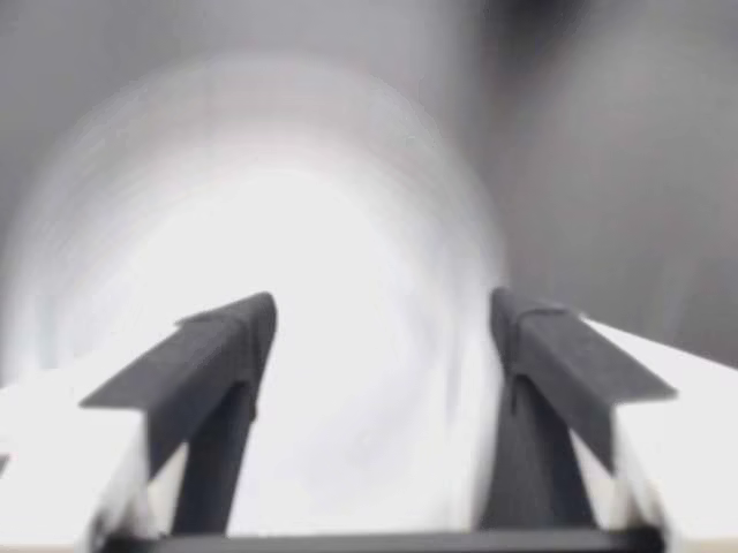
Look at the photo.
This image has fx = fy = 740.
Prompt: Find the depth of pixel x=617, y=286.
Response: Looks like 34.3 centimeters.

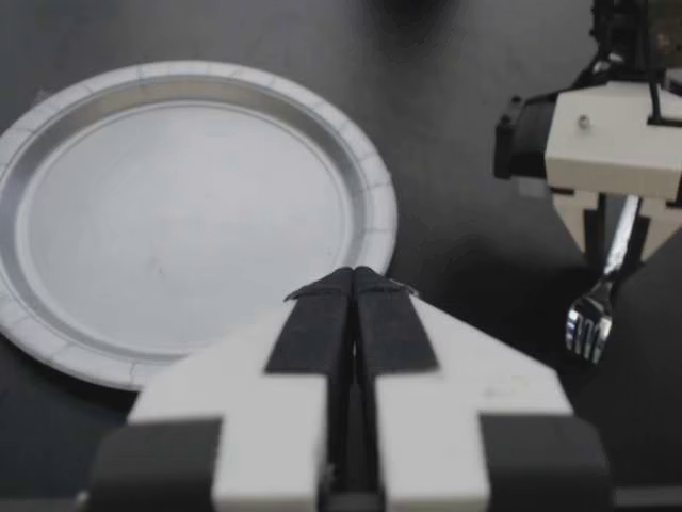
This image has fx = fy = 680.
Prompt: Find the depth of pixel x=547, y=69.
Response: Looks like 55.3 centimeters.

